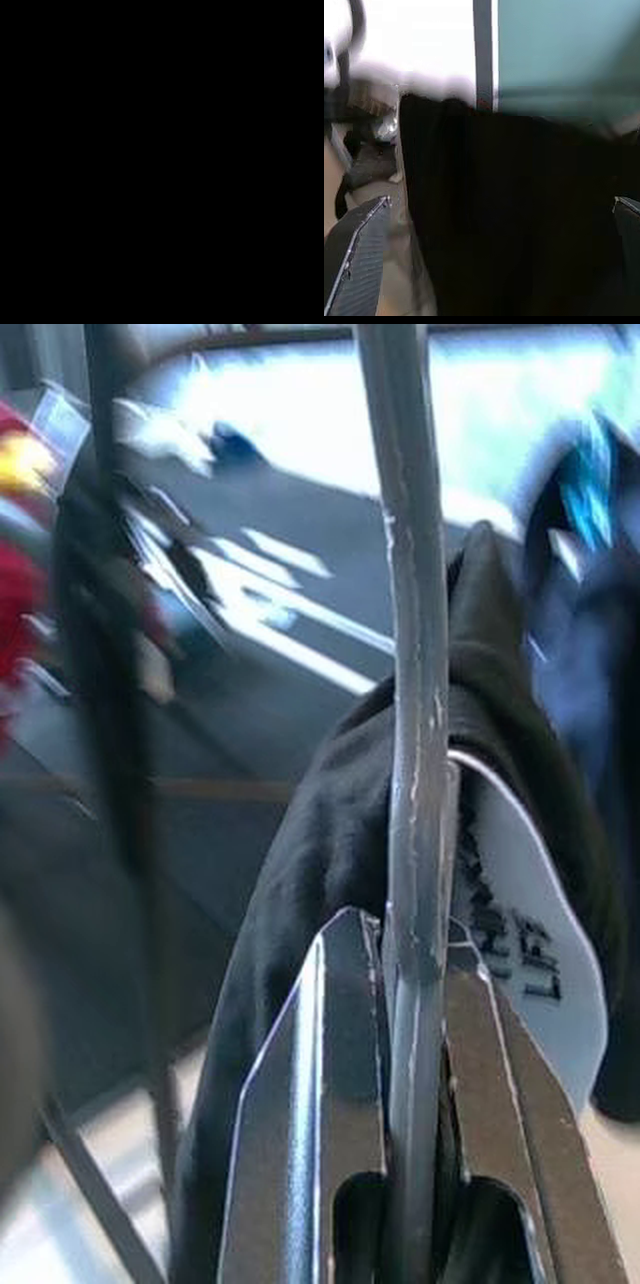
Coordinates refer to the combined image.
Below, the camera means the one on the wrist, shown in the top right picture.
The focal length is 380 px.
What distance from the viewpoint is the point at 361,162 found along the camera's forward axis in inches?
35.44

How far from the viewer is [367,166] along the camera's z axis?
0.90 meters

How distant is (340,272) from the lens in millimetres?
75

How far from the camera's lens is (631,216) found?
0.10m

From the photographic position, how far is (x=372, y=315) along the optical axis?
0.281 ft

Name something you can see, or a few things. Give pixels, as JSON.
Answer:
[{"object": "black garment", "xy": [530, 245]}]
